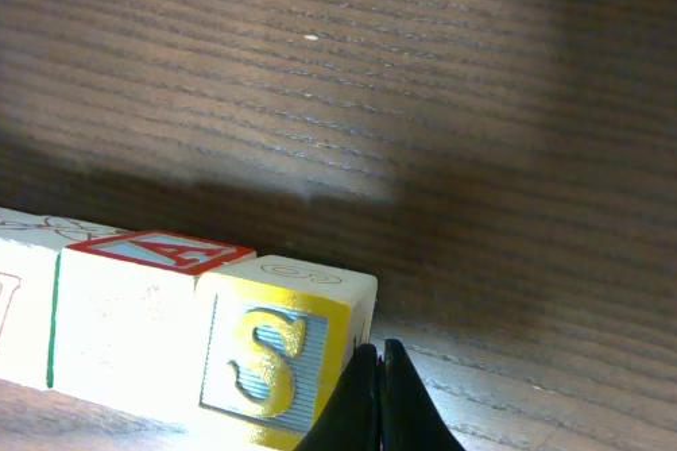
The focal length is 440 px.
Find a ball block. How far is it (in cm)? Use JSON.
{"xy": [2, 242], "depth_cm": 9.0}
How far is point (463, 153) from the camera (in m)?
0.105
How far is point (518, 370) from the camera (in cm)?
10.9
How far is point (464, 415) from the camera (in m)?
0.113
